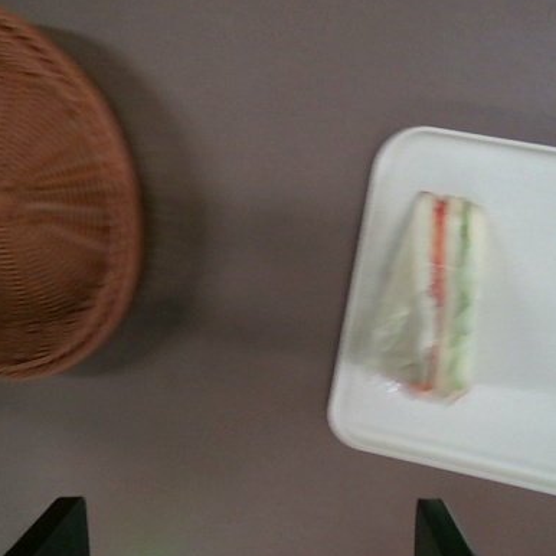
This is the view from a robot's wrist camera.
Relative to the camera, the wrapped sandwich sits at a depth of 445 millimeters.
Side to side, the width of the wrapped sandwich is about 71 millimeters.
